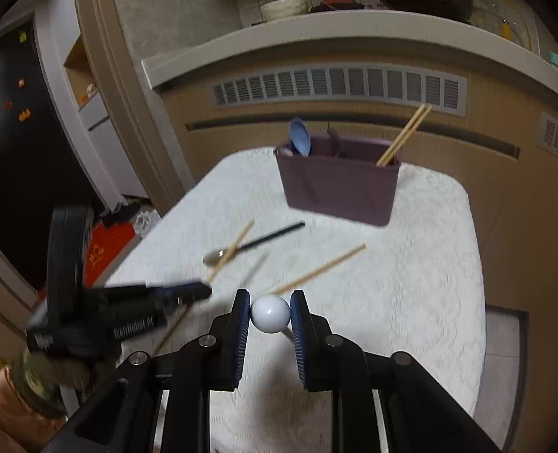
the surface at (157, 395) depth from viewpoint ... 59 millimetres
the surface at (185, 157) camera depth ... 740 millimetres
deeper object, the surface at (178, 398) vs the surface at (92, 328) ... the surface at (92, 328)
measured distance the surface at (178, 398) to the surface at (92, 328) ... 107 millimetres
the surface at (197, 398) z distance from camera ... 50 millimetres
